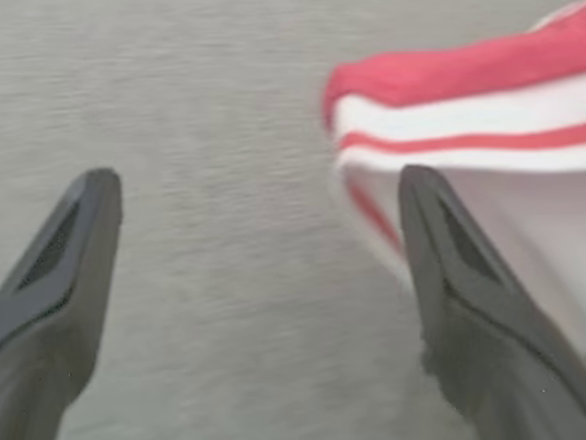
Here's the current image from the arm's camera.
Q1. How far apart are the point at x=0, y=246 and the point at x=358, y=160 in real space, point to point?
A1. Somewhere around 4.0 in.

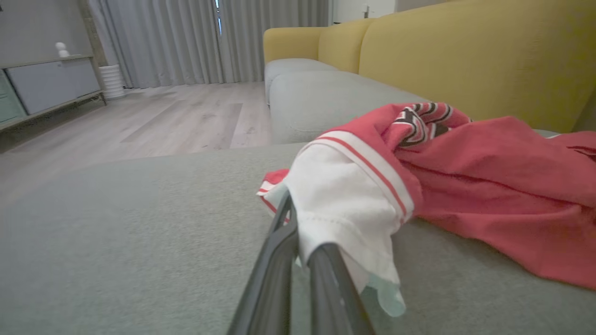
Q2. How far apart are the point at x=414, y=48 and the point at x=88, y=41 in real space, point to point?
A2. Somewhere around 129.0 in.

